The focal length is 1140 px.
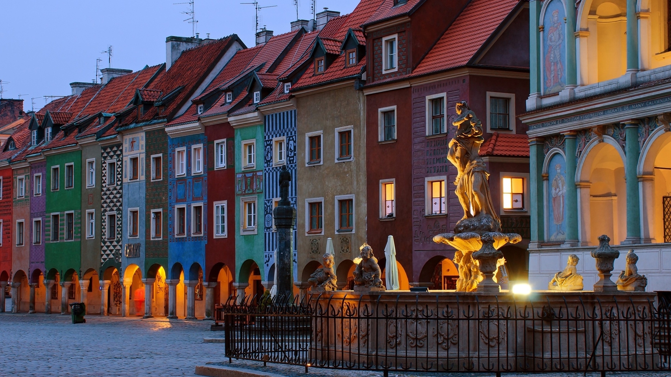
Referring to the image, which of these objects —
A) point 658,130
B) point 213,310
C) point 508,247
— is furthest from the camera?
point 213,310

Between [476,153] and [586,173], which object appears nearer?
[476,153]

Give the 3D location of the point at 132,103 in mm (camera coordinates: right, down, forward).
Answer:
(-10063, -4207, 56650)

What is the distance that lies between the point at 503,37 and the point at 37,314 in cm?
3247

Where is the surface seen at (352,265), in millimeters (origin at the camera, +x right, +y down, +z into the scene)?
(631, 2790, 41415)

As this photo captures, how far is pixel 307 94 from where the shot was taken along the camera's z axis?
144 ft

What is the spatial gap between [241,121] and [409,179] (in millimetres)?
10894

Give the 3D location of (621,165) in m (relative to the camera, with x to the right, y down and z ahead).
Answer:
(8.21, -0.67, 32.88)

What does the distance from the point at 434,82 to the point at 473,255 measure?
21.1 m

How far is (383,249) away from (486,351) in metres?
22.7

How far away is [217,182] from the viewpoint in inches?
1939

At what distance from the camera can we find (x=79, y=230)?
5903cm

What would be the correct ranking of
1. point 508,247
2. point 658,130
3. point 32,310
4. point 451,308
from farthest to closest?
point 32,310 > point 508,247 > point 658,130 > point 451,308

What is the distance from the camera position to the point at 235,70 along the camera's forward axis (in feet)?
173

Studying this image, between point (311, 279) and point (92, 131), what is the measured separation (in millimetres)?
36700

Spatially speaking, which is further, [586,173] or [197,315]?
[197,315]

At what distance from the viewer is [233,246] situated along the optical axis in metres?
47.8

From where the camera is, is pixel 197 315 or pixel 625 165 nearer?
pixel 625 165

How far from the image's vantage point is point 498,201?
120ft

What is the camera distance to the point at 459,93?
37172mm

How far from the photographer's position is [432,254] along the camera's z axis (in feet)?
123

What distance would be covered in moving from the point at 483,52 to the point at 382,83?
4.50 meters

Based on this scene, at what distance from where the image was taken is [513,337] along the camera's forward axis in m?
17.2
